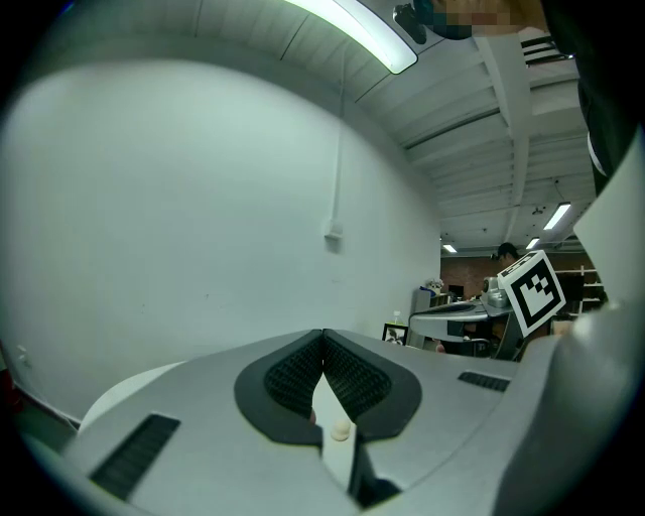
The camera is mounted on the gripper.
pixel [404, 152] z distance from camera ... 58.3 in
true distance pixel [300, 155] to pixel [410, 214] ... 47.6 in
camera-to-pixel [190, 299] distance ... 17.8 in
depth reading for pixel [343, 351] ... 3.2 in
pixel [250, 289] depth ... 22.9 in
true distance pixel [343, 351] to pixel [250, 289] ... 23.3 in
